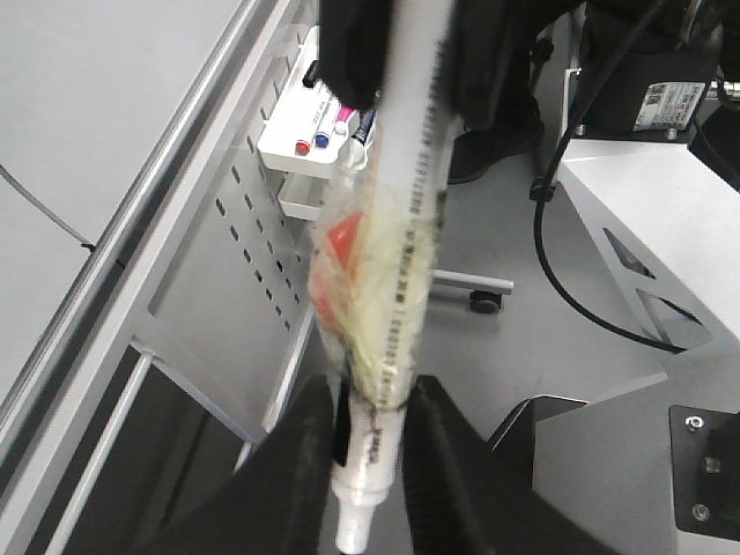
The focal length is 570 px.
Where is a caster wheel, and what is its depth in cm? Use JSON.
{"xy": [483, 303], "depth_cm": 119.6}
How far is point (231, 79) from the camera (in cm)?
52.0
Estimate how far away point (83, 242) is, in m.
0.356
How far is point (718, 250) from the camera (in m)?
0.428
